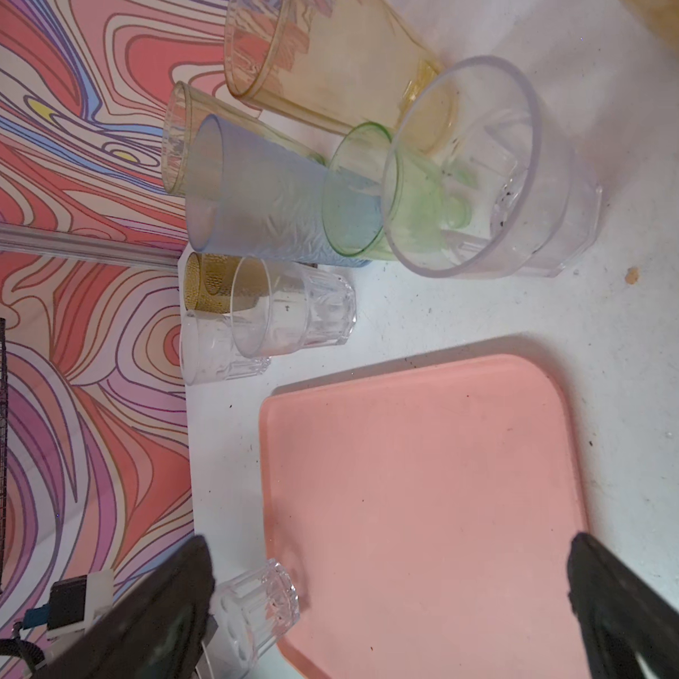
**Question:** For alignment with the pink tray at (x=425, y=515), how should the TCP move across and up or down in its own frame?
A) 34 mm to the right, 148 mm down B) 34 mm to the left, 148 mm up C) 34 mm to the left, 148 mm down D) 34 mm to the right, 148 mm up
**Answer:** A

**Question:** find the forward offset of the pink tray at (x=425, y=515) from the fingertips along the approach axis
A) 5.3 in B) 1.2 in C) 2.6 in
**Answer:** A

